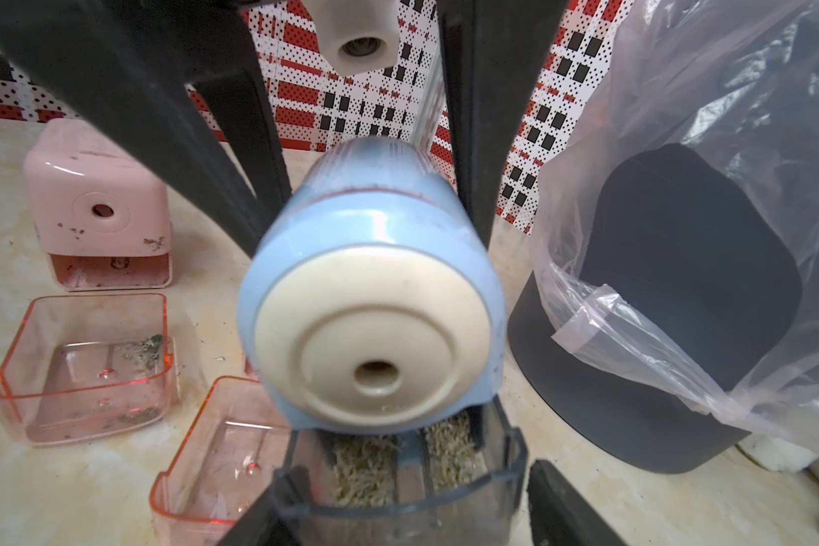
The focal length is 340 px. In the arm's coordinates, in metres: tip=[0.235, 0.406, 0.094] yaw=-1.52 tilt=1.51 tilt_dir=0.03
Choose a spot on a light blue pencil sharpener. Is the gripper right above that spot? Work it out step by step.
Light blue pencil sharpener: at (370, 294)
Going straight down, the gripper lands at: (415, 491)
Error right in the picture ≈ -0.027 m
Error up in the picture ≈ -0.008 m, after correcting for the viewing angle (in raw pixels, the point is above the landing spot)
Picture right, in the arm's axes = (cos(yaw), sin(yaw)) = (cos(-1.52), sin(-1.52)) = (0.051, -0.999)
Picture up, in the arm's axes = (-sin(yaw), cos(yaw)) = (0.999, 0.051)
Move = error right · picture right + error up · picture up = -0.027 · (0.051, -0.999) + (-0.008) · (0.999, 0.051) = (-0.009, 0.027) m
New position = tip + move = (0.235, 0.406) + (-0.009, 0.027) = (0.226, 0.433) m
Distance to move = √((-0.009)² + 0.027²) = 0.028 m
Lined up (within 0.02 m)? 0.028 ≥ 0.02, so no
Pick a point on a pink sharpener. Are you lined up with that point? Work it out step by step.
Pink sharpener: at (98, 208)
Going straight down, the gripper lands at: (415, 491)
Error right in the picture ≈ -0.174 m
Error up in the picture ≈ 0.119 m
Picture right, in the arm's axes = (cos(yaw), sin(yaw)) = (cos(-1.52), sin(-1.52)) = (0.051, -0.999)
Picture up, in the arm's axes = (-sin(yaw), cos(yaw)) = (0.999, 0.051)
Move = error right · picture right + error up · picture up = -0.174 · (0.051, -0.999) + 0.119 · (0.999, 0.051) = (0.110, 0.180) m
New position = tip + move = (0.235, 0.406) + (0.110, 0.180) = (0.345, 0.586) m
Distance to move = √(0.110² + 0.180²) = 0.211 m
Lined up (within 0.02 m)? 0.211 ≥ 0.02, so no
